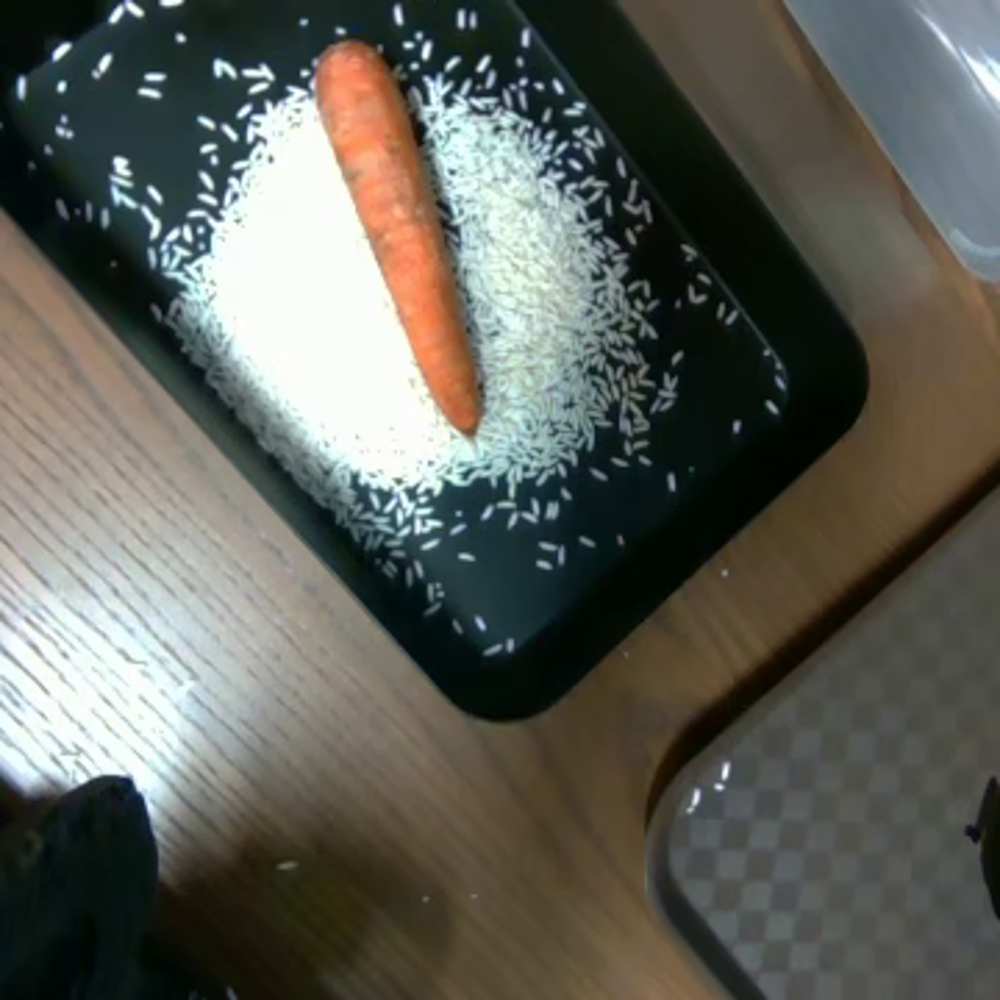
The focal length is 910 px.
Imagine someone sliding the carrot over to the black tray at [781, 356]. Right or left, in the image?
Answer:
right
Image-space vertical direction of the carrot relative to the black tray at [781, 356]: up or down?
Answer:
up
